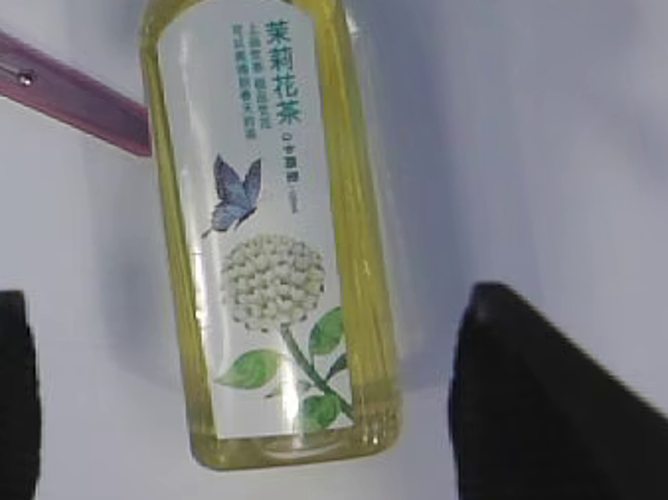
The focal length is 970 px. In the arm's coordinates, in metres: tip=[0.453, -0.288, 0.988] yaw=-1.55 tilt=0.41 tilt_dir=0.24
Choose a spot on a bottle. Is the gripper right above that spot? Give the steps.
Bottle: at (255, 127)
Where the gripper would land: (278, 193)
Error right in the picture ≈ -0.007 m
Error up in the picture ≈ 0.017 m
Picture right, in the arm's axes = (cos(yaw), sin(yaw)) = (cos(-1.55), sin(-1.55)) = (0.021, -1.000)
Picture up, in the arm's axes = (-sin(yaw), cos(yaw)) = (1.000, 0.021)
Move = error right · picture right + error up · picture up = -0.007 · (0.021, -1.000) + 0.017 · (1.000, 0.021) = (0.017, 0.007) m
New position = tip + move = (0.453, -0.288) + (0.017, 0.007) = (0.470, -0.281) m
Distance to move = √(0.017² + 0.007²) = 0.018 m
Lined up (within 0.02 m)? 0.018 < 0.02, so yes
